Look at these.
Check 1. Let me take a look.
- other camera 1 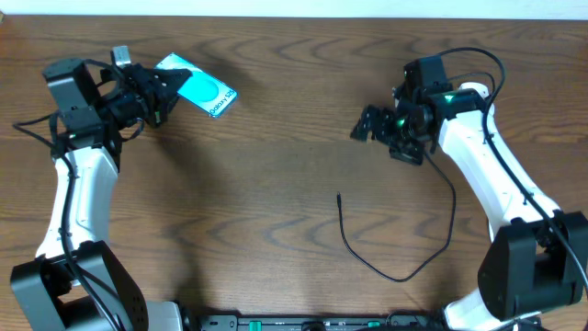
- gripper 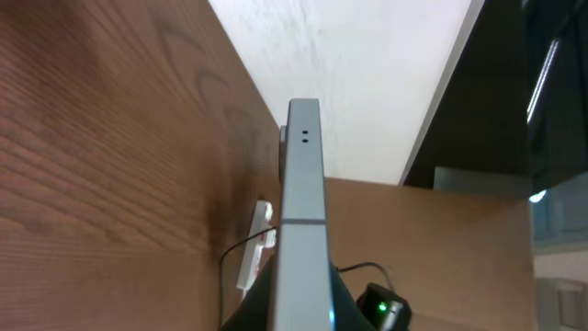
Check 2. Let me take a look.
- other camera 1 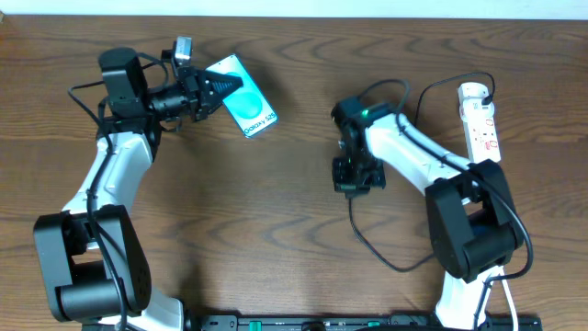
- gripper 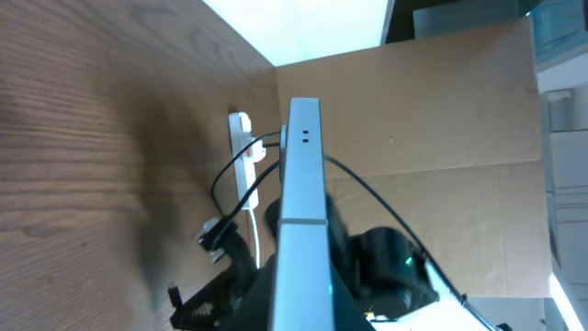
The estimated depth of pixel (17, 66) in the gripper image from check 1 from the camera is 220 millimeters.
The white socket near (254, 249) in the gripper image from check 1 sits 696 millimeters from the camera.
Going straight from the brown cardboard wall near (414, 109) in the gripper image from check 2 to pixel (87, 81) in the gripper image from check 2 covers 859 millimeters.
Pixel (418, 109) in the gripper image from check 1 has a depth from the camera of 604 millimeters.
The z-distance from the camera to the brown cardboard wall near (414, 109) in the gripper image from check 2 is 926 millimeters.
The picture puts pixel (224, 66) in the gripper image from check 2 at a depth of 632 millimeters.
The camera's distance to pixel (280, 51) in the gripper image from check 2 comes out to 909 millimeters.
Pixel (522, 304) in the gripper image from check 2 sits 3299 millimeters from the camera.
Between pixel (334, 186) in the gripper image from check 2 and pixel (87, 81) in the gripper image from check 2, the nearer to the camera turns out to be pixel (87, 81) in the gripper image from check 2.
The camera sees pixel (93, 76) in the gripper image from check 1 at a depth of 278 millimeters.
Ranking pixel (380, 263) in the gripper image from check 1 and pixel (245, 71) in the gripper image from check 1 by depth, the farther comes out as pixel (380, 263) in the gripper image from check 1.
